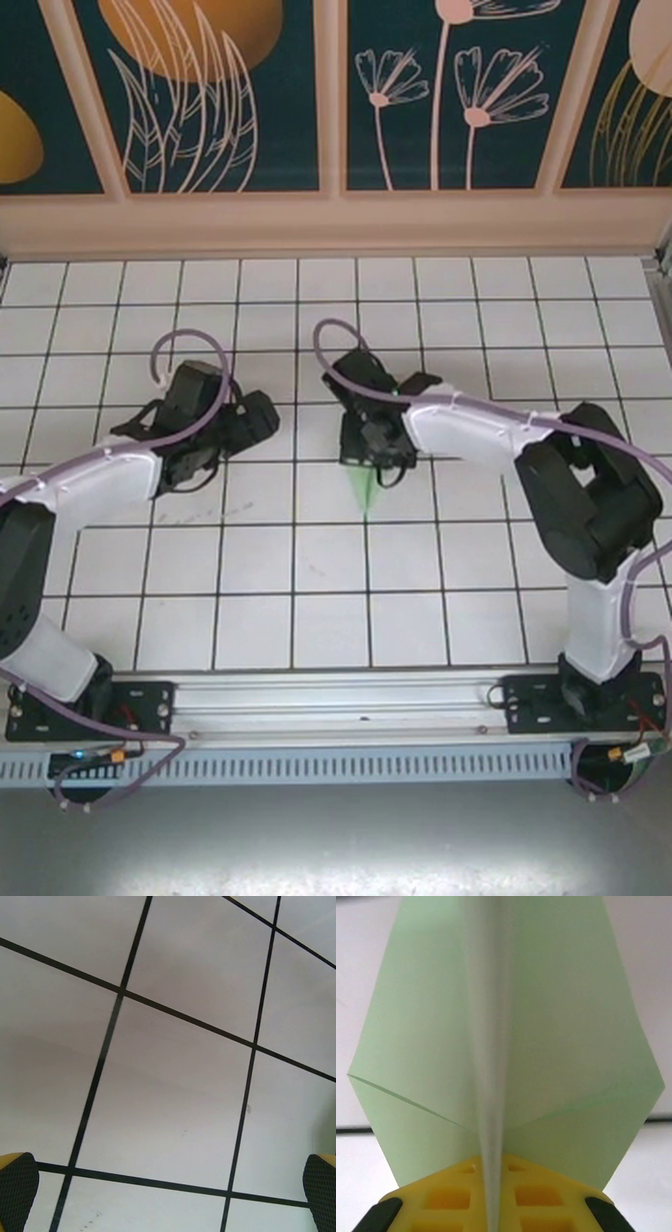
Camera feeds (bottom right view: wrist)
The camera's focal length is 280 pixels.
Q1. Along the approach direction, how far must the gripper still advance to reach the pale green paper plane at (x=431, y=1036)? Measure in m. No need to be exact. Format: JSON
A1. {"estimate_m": 0.04}

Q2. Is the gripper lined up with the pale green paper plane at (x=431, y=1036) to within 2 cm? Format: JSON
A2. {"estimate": false}

